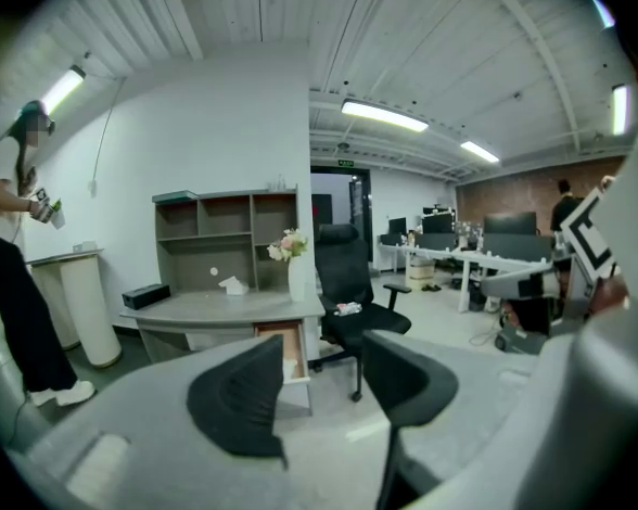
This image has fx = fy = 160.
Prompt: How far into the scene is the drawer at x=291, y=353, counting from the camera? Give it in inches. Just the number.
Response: 24

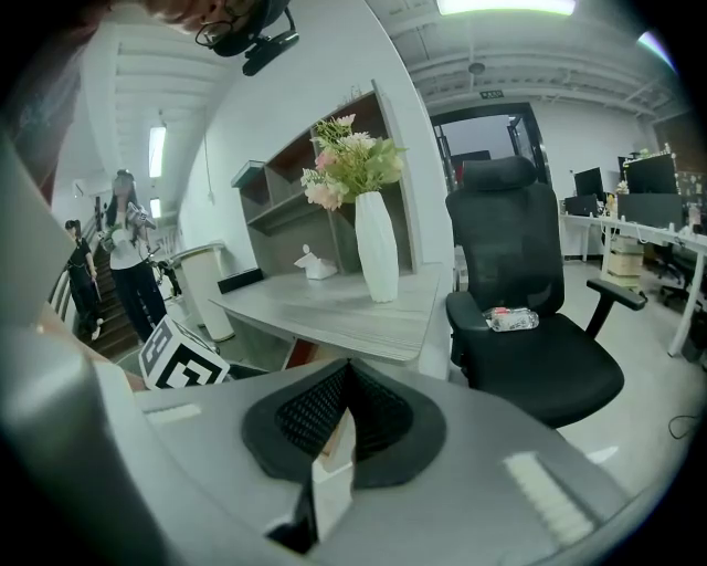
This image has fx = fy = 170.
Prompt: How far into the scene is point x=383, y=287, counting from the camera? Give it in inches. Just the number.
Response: 13

